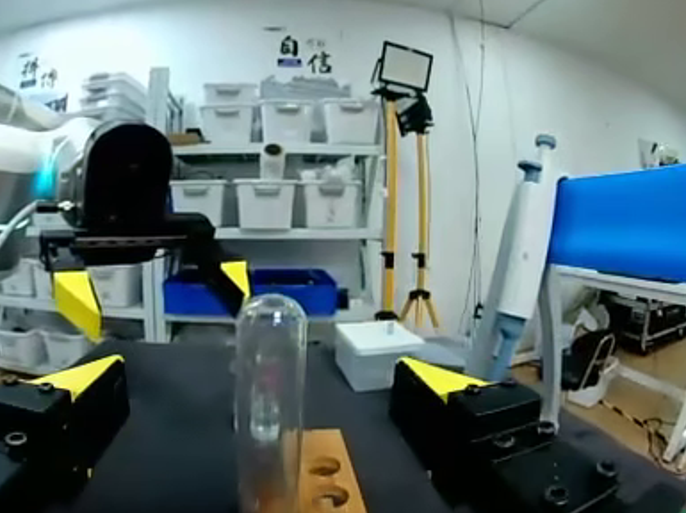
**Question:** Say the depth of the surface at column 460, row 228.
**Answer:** The camera is separated from the surface at column 460, row 228 by 2.537 meters.

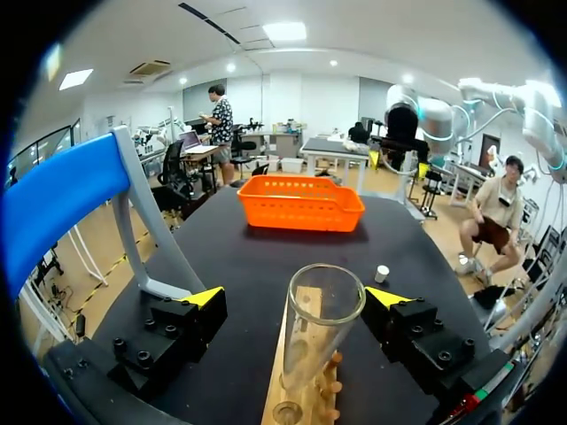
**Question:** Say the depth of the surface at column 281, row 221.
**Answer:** The camera is separated from the surface at column 281, row 221 by 0.440 meters.

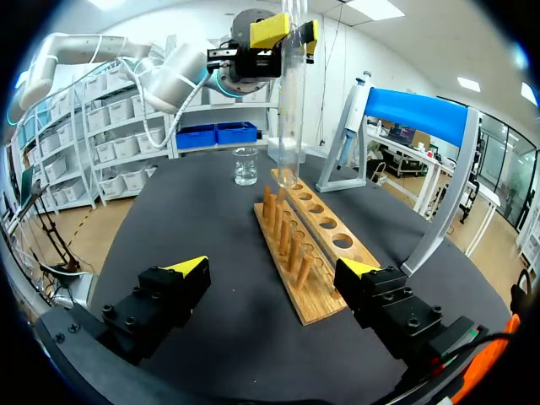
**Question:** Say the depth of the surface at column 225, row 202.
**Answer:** The camera is separated from the surface at column 225, row 202 by 0.380 meters.

